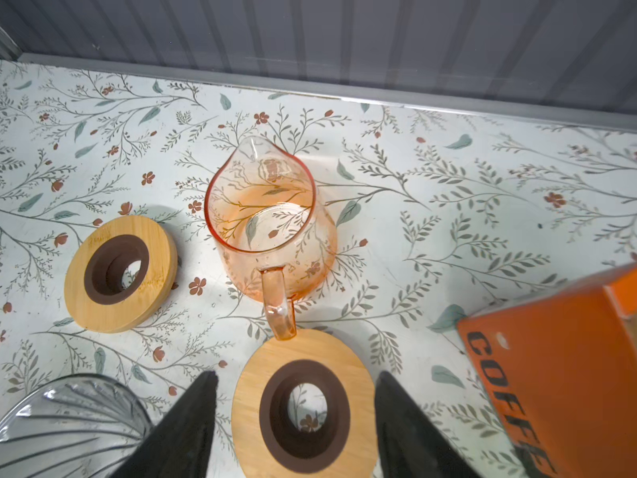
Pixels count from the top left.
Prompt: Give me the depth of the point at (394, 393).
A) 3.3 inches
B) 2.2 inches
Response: A) 3.3 inches

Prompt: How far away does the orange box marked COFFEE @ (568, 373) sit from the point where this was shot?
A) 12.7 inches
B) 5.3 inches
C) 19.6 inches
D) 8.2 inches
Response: B) 5.3 inches

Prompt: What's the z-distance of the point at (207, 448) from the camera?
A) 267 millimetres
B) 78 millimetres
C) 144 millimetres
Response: B) 78 millimetres

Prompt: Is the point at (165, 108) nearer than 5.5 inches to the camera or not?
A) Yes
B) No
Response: B) No

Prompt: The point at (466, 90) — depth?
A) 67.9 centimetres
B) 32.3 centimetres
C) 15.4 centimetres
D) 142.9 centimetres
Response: B) 32.3 centimetres

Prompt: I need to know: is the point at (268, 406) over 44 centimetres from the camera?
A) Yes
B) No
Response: B) No

